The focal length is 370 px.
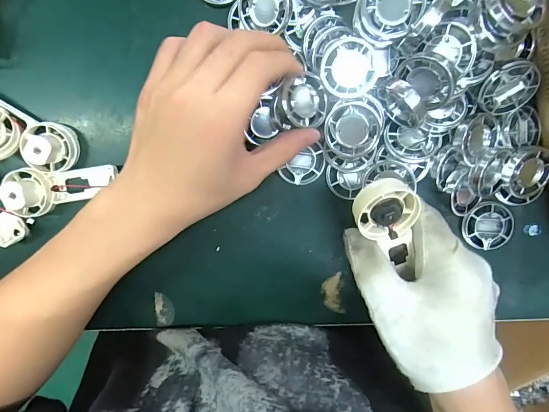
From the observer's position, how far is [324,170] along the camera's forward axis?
29.1 centimetres

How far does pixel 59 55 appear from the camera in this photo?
0.29 meters

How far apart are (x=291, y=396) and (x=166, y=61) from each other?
235 millimetres

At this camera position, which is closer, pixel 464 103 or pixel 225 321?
pixel 464 103

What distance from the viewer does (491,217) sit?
0.962ft

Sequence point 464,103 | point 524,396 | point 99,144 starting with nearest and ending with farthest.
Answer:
point 464,103 < point 99,144 < point 524,396

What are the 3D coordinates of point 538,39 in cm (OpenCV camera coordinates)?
(18.6, -11.7, 25.8)

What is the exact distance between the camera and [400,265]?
0.819ft

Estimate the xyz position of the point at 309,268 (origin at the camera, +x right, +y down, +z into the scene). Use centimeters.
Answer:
(3.0, 5.3, 31.0)

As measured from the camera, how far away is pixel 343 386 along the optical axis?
10.19 inches

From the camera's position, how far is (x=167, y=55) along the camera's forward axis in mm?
222

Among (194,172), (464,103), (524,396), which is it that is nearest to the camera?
(194,172)

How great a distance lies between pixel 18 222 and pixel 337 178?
26.0 cm

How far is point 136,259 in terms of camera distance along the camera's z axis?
243 mm

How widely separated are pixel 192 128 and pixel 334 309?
0.20 meters

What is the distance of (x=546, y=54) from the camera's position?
253mm

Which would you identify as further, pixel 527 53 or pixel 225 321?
pixel 225 321

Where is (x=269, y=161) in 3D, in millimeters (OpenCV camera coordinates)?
(-3, -29, 243)

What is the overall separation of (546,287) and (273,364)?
0.800ft

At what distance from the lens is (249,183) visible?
0.798 ft

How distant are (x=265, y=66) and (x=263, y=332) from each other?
20.9 centimetres

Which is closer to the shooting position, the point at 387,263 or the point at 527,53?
the point at 387,263

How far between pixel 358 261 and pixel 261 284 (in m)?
0.11
